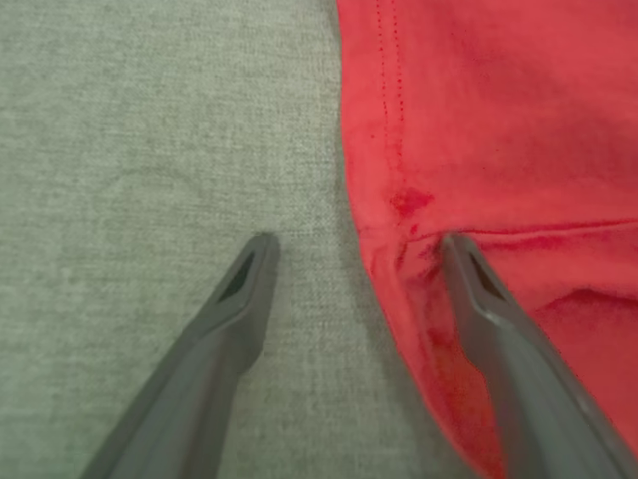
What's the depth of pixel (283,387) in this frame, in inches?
3.5

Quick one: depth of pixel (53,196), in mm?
97

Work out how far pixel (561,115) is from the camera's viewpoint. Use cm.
10.5

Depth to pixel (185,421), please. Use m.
0.065

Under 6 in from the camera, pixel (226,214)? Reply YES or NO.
YES

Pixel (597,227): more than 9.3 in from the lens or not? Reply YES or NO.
NO

